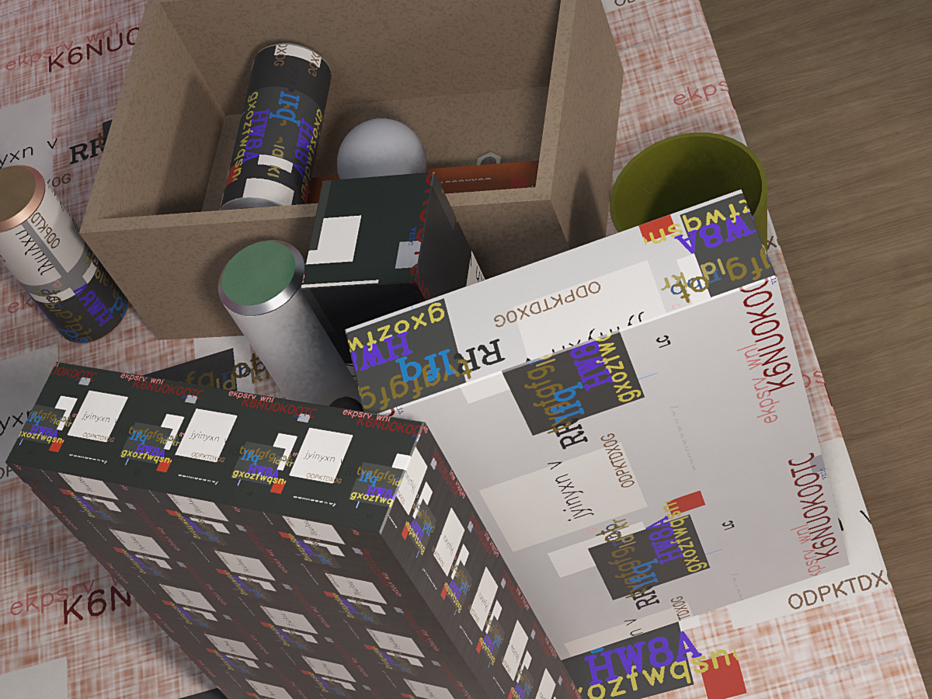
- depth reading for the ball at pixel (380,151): 116.7 centimetres.
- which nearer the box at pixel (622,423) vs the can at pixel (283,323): The box.
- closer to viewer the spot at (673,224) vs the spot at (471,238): The spot at (673,224).
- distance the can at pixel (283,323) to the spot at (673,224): 31.4 centimetres.
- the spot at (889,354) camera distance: 215.6 centimetres.
